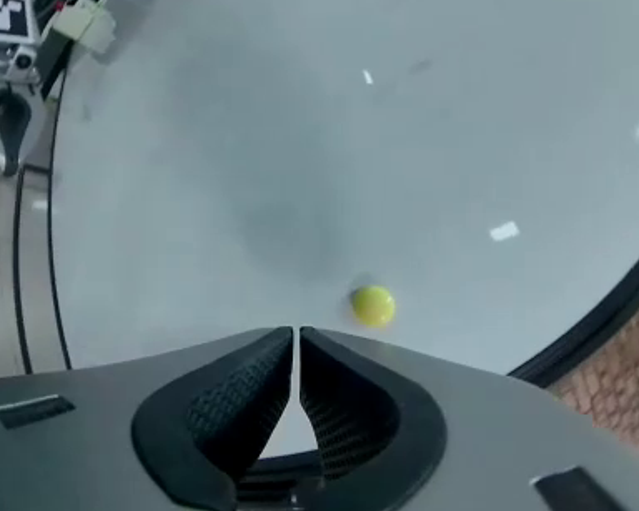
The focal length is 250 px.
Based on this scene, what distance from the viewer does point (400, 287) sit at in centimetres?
63.2

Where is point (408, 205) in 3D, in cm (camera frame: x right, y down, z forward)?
(21.9, -11.6, 59.0)

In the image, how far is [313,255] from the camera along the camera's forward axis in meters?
0.61

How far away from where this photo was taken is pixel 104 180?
56.1 centimetres

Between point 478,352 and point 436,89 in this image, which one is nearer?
point 436,89

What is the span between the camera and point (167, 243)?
59.6 centimetres

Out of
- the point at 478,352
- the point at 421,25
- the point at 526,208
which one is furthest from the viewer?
the point at 478,352

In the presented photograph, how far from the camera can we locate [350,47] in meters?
0.49

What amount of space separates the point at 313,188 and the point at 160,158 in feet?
1.36

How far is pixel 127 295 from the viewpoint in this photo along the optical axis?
2.063 feet

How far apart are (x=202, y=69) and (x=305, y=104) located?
302 mm

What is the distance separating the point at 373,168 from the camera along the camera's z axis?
56.8cm

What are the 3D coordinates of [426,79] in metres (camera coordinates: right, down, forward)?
(0.288, -0.436, 0.517)

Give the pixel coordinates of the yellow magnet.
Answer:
(373,305)

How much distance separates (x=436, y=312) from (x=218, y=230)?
601 mm

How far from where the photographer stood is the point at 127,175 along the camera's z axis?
21.98 inches

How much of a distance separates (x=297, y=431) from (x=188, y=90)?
3.296 feet

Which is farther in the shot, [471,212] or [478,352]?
[478,352]
